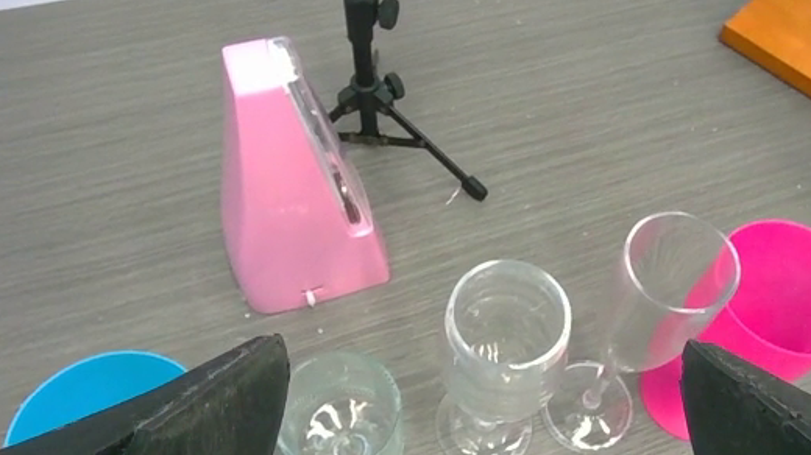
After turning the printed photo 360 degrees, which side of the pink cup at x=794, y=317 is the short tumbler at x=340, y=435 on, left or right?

Left

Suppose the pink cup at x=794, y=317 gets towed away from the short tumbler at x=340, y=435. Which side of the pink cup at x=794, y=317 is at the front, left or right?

Right

